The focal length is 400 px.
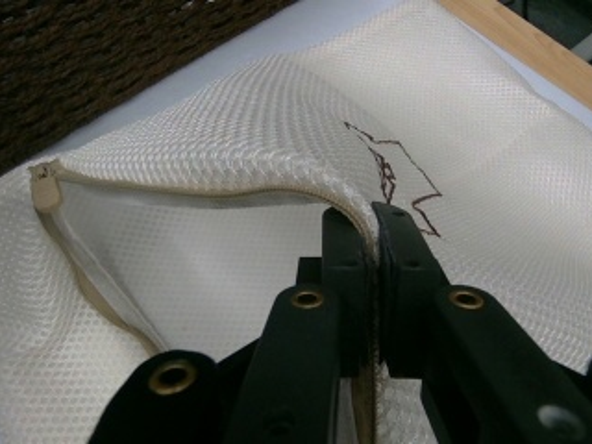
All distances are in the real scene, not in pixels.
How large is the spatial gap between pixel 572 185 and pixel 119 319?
0.943 ft

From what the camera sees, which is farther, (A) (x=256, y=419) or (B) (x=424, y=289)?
(B) (x=424, y=289)

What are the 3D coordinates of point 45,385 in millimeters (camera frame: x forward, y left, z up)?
(193, 114, -75)

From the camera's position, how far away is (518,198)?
254 mm

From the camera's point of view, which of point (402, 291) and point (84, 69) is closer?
point (402, 291)

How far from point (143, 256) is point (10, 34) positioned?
12.4 centimetres

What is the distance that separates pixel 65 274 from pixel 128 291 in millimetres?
30

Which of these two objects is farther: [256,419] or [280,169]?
[280,169]

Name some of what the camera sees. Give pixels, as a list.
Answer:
- mesh bag (243, 156)
- beige zip (47, 195)
- dark brown scribble (394, 171)

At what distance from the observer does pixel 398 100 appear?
28.2 centimetres

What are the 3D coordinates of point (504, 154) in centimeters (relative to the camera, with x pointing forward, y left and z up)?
(26.5, -14.3, 4.7)

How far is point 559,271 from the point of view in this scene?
224mm

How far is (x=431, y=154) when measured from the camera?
0.266 m

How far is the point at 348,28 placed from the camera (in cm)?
31.1

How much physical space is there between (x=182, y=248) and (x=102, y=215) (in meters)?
0.044

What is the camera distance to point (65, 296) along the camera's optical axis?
206mm

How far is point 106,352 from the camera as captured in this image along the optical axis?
20.2 cm

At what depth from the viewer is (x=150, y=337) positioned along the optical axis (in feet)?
0.691
